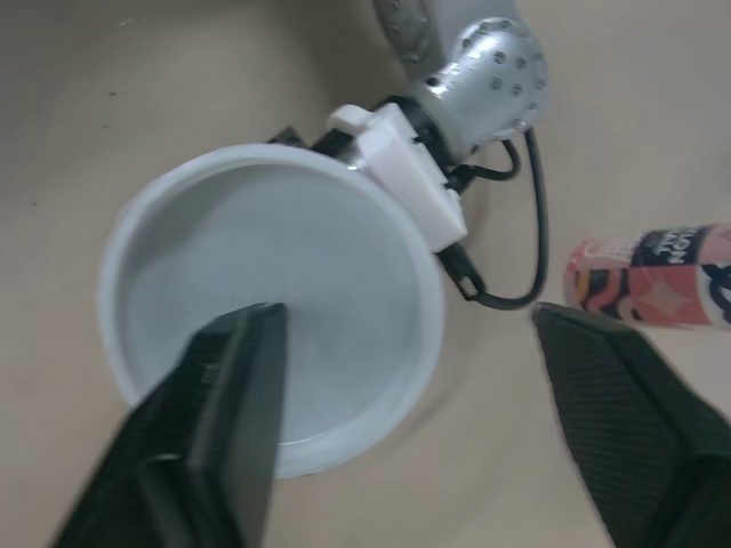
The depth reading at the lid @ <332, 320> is 10 centimeters.
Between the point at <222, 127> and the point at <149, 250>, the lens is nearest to the point at <149, 250>.
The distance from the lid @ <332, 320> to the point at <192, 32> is 19 centimeters.
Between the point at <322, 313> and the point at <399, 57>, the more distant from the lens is the point at <399, 57>.
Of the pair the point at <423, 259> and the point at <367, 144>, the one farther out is the point at <367, 144>.
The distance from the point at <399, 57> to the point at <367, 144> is 11 centimeters.
